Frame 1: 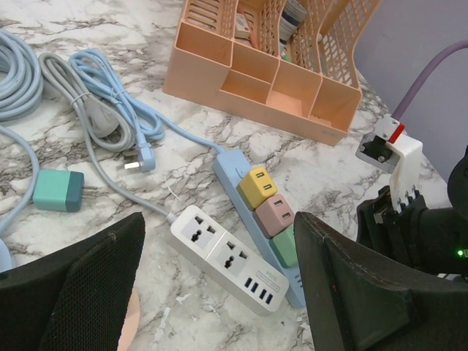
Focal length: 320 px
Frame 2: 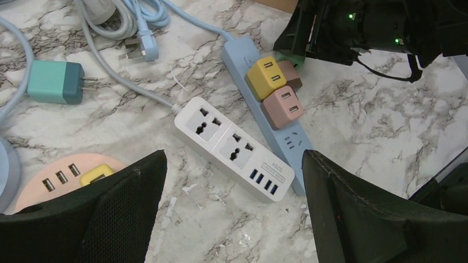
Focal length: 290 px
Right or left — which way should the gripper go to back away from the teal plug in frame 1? right
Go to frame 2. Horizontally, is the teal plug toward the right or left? left
